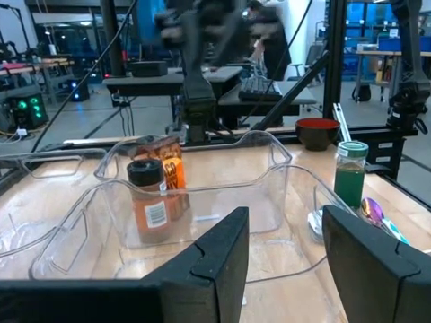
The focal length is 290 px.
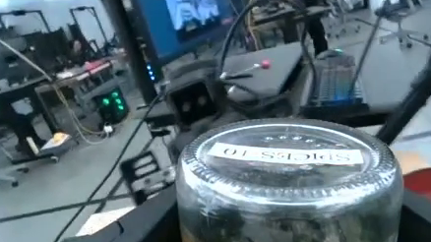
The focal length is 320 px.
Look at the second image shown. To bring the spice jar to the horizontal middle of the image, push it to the left.
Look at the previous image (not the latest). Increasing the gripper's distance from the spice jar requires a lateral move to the right.
